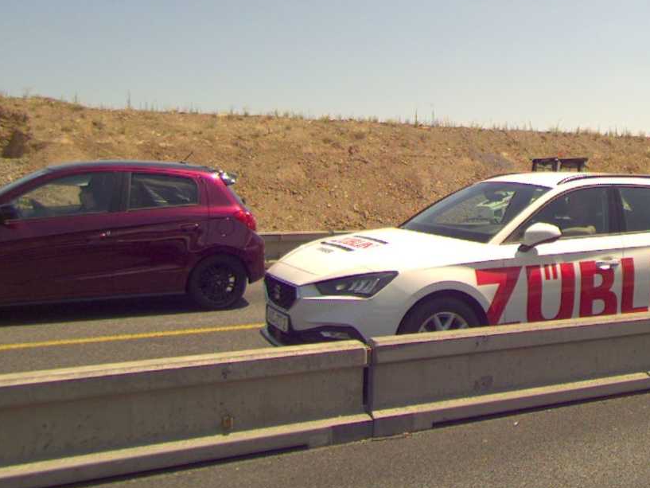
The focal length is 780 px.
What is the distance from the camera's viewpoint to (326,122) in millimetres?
43953

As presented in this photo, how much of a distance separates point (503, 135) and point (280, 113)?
14.1 meters

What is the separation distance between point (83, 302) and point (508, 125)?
4368 centimetres

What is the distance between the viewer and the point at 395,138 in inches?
1747

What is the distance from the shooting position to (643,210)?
246 inches

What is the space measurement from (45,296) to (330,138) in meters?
35.3

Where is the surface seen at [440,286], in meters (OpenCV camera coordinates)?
(0.79, 0.28, 5.33)

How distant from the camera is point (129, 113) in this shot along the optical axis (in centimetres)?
4059

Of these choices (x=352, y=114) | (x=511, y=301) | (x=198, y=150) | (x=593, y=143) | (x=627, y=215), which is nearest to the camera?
(x=511, y=301)

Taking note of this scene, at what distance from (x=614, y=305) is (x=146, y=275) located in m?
4.55

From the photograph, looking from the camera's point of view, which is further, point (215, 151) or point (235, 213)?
point (215, 151)

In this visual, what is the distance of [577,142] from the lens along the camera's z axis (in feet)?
161

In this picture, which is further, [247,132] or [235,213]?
[247,132]

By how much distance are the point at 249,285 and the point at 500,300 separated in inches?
172

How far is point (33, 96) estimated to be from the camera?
132 ft

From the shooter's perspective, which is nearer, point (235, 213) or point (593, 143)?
point (235, 213)

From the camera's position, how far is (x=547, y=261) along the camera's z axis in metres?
5.47

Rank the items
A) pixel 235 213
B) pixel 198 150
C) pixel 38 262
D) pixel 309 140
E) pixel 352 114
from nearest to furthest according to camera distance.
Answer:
pixel 38 262 < pixel 235 213 < pixel 198 150 < pixel 309 140 < pixel 352 114

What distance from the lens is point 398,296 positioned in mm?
5494

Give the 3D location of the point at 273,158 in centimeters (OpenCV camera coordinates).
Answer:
(-247, -409, 3984)

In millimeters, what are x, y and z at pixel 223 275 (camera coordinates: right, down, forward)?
(-1010, 298, 8438)

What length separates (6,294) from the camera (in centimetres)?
772

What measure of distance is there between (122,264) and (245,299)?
1285 millimetres
